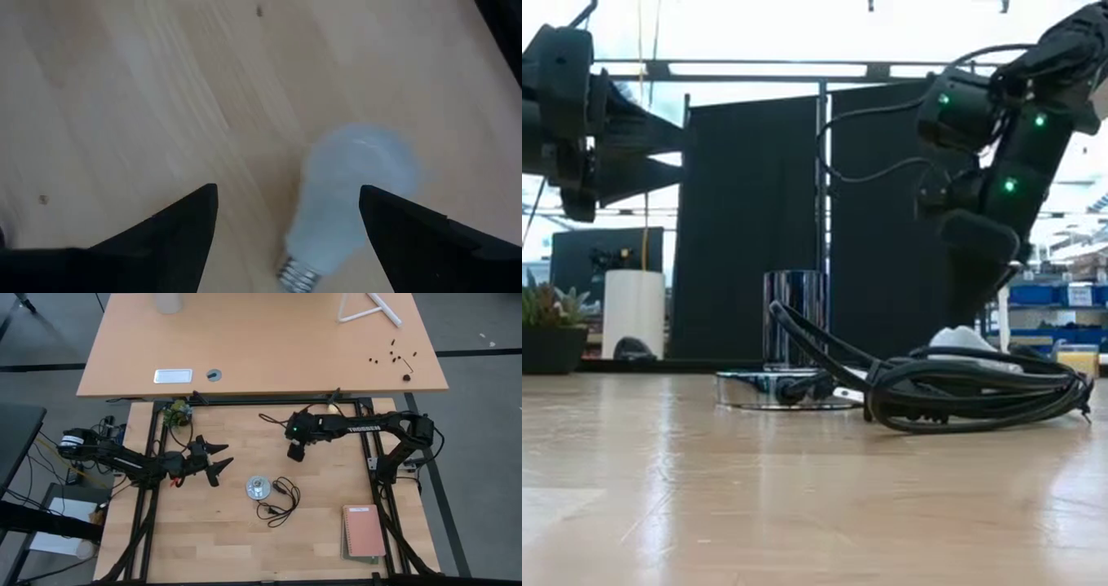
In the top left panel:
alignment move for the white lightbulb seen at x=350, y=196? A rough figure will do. right by 38 millimetres, down by 20 millimetres
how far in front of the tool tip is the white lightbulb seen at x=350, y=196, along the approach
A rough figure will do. 32 millimetres
